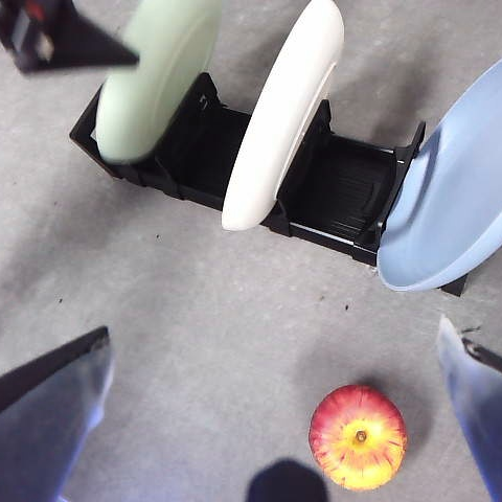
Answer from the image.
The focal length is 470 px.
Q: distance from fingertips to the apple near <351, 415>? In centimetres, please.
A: 5.1 cm
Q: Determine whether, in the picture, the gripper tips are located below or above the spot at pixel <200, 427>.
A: above
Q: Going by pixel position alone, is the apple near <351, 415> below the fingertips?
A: yes
